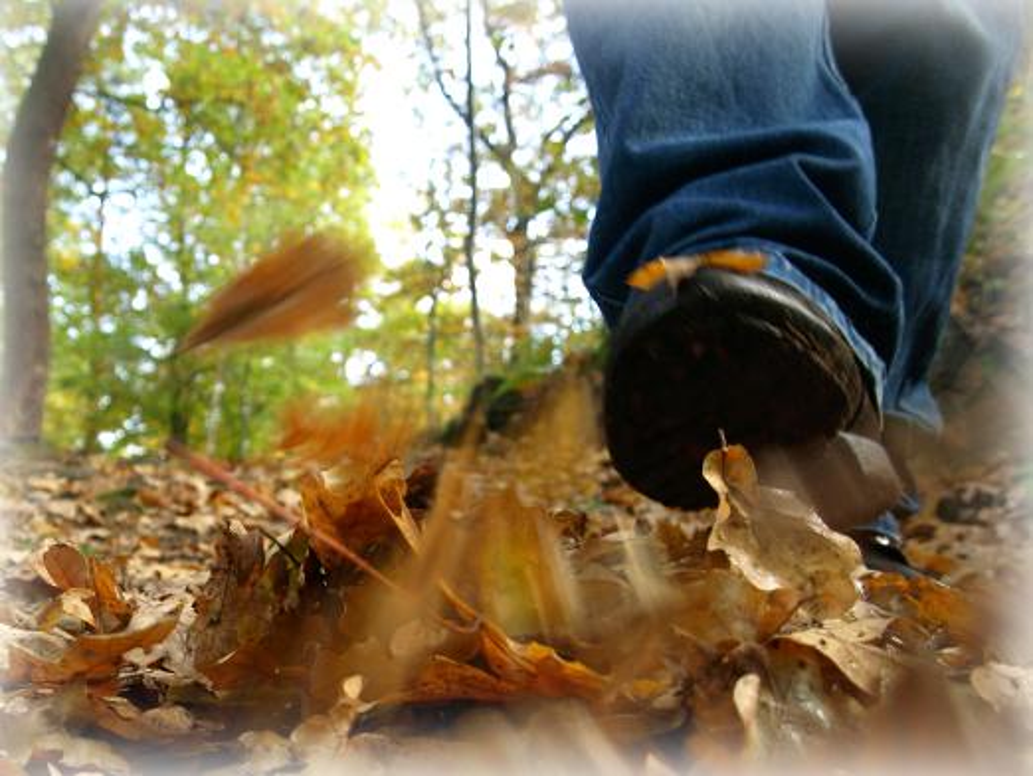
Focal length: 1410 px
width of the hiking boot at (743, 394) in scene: 106 mm
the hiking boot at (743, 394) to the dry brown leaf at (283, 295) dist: 226 mm
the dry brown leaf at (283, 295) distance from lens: 495 mm
